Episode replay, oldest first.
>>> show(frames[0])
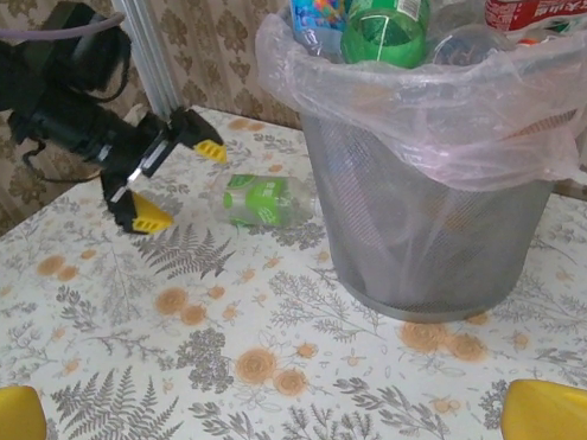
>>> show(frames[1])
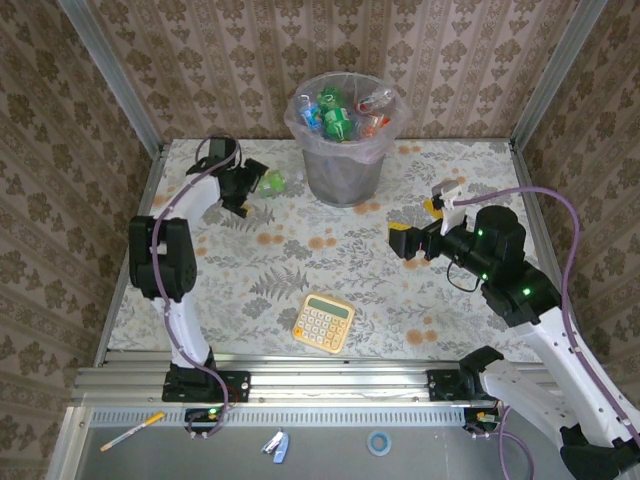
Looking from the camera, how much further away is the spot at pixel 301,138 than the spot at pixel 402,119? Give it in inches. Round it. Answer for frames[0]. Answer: 19
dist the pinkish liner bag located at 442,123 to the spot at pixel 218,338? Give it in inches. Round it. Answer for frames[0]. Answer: 13
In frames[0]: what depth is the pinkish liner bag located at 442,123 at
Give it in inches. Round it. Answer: 12
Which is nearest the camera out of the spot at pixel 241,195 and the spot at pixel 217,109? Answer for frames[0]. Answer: spot at pixel 241,195
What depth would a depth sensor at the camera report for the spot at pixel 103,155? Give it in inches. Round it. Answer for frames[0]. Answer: 18
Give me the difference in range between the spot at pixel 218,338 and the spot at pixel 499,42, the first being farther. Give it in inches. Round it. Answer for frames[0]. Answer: 7
